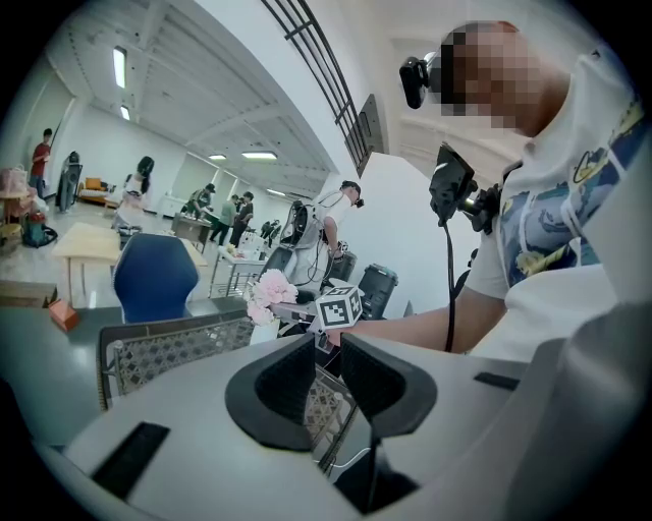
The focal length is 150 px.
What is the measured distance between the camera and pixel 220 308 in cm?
149.5

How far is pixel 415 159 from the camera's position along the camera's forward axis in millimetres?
5602

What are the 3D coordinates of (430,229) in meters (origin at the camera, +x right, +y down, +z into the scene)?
(2.191, -0.616, 2.945)

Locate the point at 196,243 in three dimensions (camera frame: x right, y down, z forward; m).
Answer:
(-3.491, -0.376, 3.319)

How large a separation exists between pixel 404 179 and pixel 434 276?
230.2cm

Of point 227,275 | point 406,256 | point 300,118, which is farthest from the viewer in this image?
point 406,256

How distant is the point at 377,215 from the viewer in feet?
10.956

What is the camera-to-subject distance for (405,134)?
4630 millimetres

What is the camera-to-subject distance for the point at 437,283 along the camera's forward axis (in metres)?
2.851

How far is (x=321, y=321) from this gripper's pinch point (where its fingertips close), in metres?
0.204

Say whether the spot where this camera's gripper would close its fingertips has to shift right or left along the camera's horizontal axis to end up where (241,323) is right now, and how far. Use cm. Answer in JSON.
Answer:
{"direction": "left", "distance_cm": 38.6}

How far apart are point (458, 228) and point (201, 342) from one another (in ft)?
13.411

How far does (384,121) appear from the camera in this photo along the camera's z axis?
336.9 centimetres

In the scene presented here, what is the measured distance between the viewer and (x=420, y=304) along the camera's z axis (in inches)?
116.18

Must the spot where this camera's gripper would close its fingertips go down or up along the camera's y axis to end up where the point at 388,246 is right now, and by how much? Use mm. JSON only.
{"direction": "up", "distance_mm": 297}

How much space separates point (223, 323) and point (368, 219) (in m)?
3.364

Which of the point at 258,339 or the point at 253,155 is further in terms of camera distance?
the point at 253,155

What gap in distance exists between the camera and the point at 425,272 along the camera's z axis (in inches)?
116.12

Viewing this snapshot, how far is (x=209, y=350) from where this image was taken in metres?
0.383

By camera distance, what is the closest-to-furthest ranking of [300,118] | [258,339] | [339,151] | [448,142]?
1. [258,339]
2. [300,118]
3. [339,151]
4. [448,142]

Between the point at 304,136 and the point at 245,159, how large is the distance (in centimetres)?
321.1

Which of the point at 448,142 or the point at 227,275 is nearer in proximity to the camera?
the point at 227,275

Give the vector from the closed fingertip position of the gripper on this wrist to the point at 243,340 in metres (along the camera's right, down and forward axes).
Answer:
(-0.332, 0.264, 0.396)

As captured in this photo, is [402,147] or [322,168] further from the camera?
[402,147]

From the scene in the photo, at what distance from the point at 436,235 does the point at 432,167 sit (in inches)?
194.87

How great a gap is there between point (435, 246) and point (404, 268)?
81.4cm

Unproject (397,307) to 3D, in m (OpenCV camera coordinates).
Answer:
(1.494, 1.082, 3.082)
